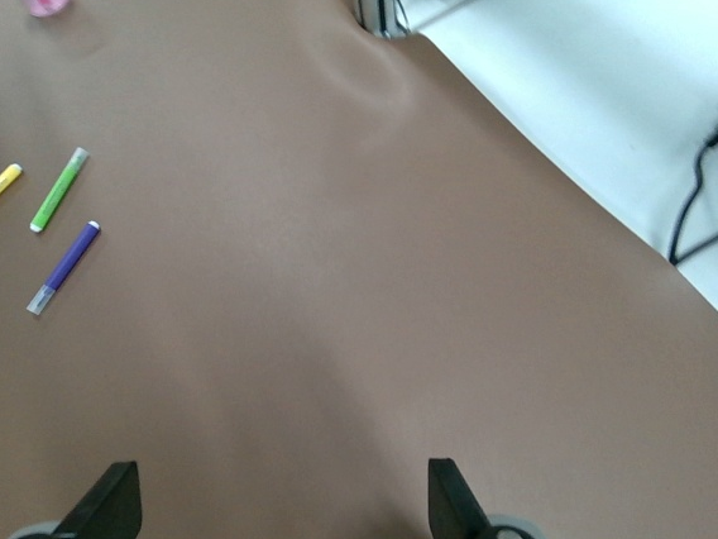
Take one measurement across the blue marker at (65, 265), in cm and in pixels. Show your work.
Real size ≈ 13.0 cm
Endpoints: (32, 311), (97, 222)
Apparent size = √((97 − 32)² + (311 − 222)²) = 110 px
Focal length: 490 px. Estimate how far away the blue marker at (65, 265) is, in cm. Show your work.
Depth = focal length × real size ÷ apparent size = 490 × 13.0 ÷ 110 = 57.9 cm
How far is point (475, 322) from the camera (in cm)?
46.9
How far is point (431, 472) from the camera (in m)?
0.145
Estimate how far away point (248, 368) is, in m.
0.499
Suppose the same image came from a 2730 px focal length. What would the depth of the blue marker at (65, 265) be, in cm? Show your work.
Depth = focal length × real size ÷ apparent size = 2730 × 13.0 ÷ 110 = 322.6 cm
